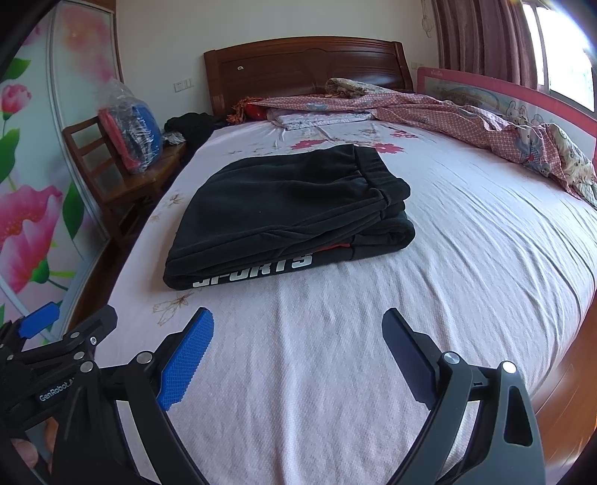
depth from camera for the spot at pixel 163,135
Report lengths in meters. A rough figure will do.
Approximately 1.33 meters.
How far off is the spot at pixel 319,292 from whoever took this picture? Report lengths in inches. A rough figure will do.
Approximately 9 inches.
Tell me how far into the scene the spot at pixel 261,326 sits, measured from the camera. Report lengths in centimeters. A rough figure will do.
Approximately 21 centimeters.
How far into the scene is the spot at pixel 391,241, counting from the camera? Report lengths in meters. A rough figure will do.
Approximately 0.26 meters.
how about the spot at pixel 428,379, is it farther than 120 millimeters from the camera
No.
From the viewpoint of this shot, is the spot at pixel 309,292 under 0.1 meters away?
No.
